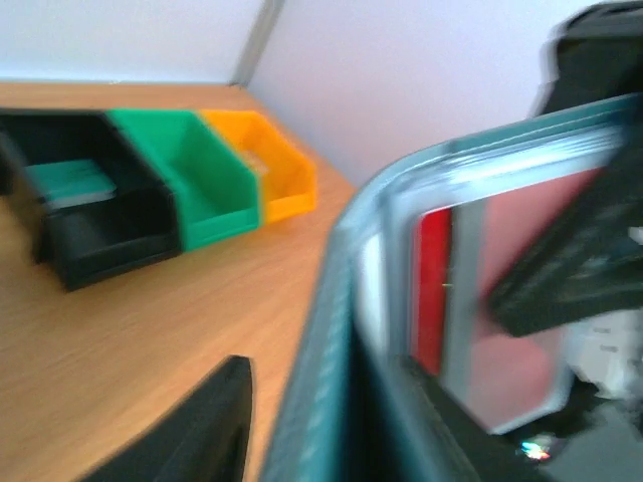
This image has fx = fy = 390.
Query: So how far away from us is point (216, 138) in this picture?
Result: Roughly 50.8 cm.
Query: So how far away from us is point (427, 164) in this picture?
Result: Roughly 8.1 cm.
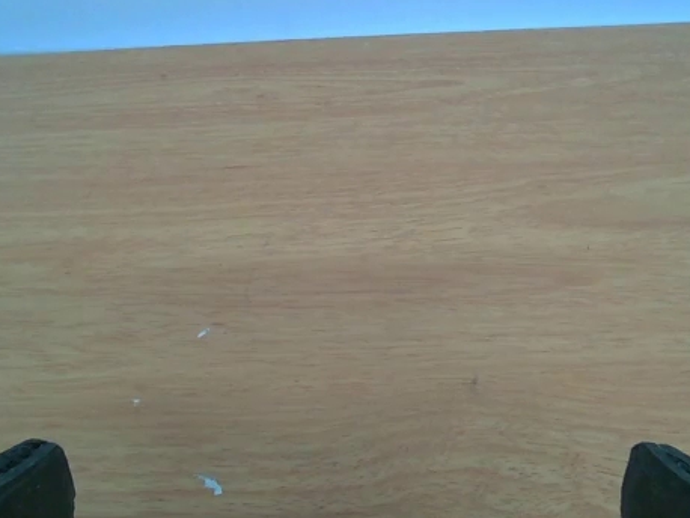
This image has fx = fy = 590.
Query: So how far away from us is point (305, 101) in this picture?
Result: Roughly 34.0 cm.
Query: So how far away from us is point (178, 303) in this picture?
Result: Roughly 23.3 cm.
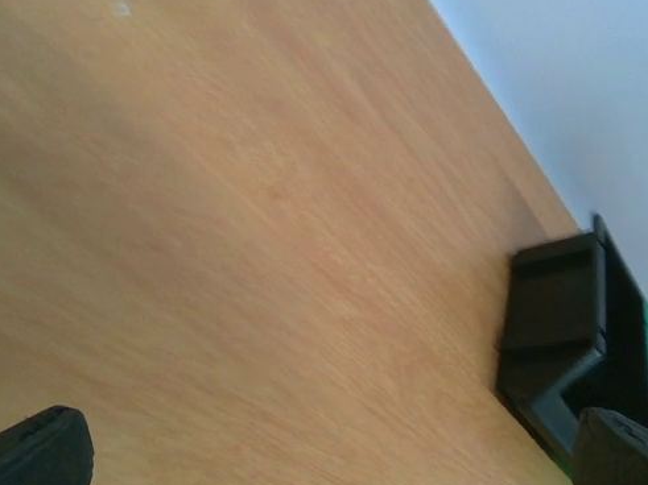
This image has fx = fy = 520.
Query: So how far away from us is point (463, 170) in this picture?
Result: Roughly 44.6 cm.
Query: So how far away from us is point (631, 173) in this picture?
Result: Roughly 61.0 cm.
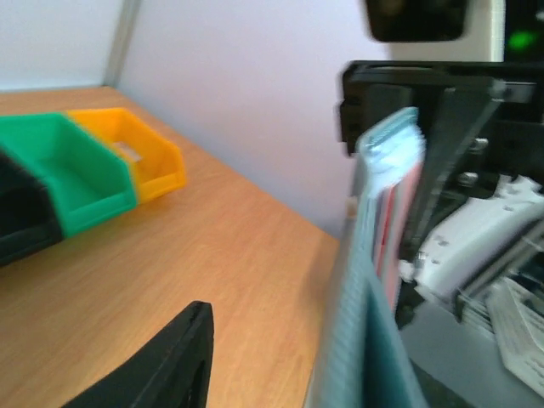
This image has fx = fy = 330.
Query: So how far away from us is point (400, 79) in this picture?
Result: Roughly 16.2 cm.
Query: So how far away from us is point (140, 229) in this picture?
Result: Roughly 50.4 cm.
